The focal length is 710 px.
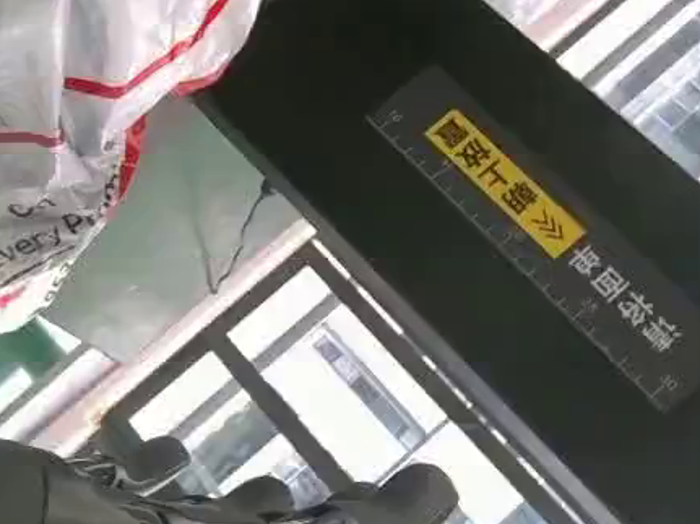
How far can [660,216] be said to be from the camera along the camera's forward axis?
36.0 centimetres

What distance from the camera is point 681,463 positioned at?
0.33 meters

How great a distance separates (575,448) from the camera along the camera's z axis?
329mm

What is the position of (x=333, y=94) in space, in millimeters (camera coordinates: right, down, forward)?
(-10, -89, 384)

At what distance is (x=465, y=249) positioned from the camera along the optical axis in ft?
1.17

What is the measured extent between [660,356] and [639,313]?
2.2 cm

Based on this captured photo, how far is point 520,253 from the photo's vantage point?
14.02 inches

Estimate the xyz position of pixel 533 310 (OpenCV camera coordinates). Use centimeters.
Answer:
(8.7, 2.4, 34.9)

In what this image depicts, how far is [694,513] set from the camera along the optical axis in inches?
12.54

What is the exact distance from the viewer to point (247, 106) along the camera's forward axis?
38.2cm

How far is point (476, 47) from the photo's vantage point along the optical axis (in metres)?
0.39

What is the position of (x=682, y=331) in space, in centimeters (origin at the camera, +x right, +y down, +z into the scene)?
(15.3, 3.3, 34.3)

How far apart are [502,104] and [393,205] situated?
0.08 metres

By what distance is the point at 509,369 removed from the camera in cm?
34.2

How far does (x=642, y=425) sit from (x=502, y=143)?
0.499ft
